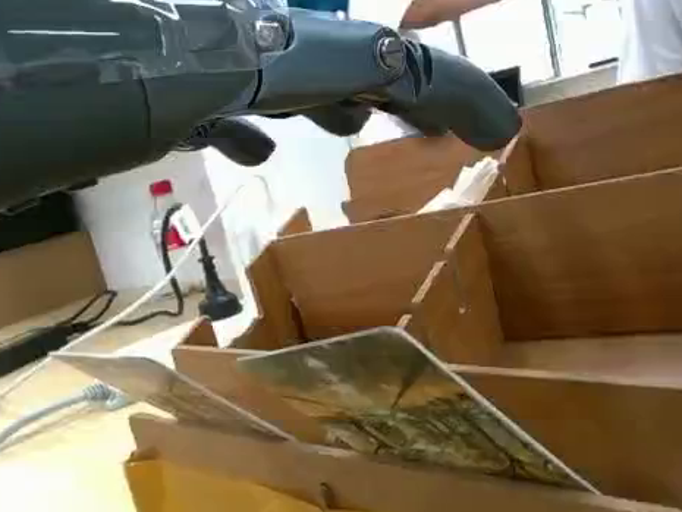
### Between the spot at (439, 167) and the spot at (653, 248), which is nearer the lens?
the spot at (653, 248)

### Estimate how far the spot at (257, 335) lies from the spot at (506, 175) in the physical scene. Use inches.
4.3 in

### i need the depth for the spot at (436, 244)
Use inches.
8.5 in

